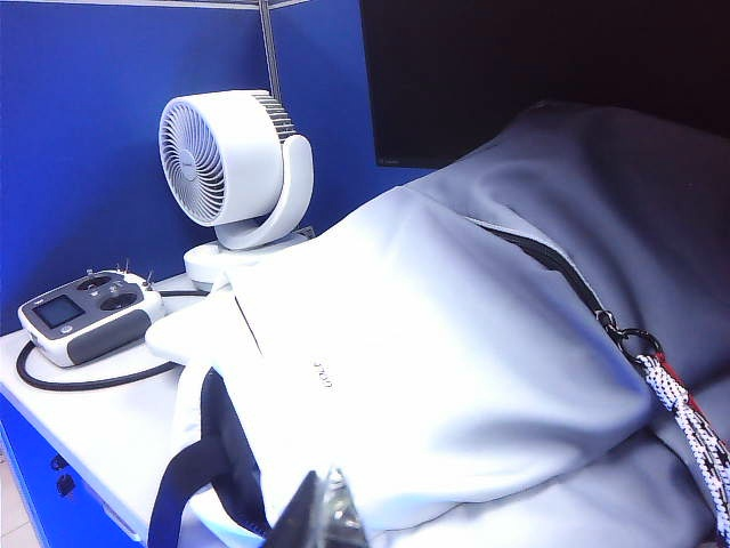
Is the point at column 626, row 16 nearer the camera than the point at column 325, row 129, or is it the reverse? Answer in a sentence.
Pretty sure it's the point at column 626, row 16.
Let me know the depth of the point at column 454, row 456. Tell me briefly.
Roughly 0.274 meters from the viewpoint.
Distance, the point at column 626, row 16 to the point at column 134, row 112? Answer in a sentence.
They're about 0.701 meters apart.
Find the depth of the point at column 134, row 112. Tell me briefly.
Looks like 0.822 meters.
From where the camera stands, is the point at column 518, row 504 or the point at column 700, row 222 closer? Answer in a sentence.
The point at column 518, row 504 sits closer.
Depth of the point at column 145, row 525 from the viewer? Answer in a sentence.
It's about 0.398 meters away.
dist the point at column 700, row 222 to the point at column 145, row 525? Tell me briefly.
Around 0.440 meters, point to point.
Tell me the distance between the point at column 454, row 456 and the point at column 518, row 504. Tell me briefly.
Roughly 0.038 meters in a straight line.
